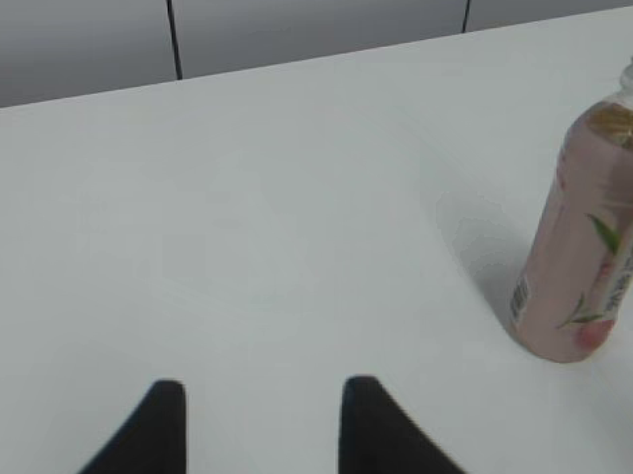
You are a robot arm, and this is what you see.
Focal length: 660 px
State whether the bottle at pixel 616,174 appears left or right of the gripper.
right
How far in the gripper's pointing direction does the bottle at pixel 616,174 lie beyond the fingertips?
approximately 227 millimetres
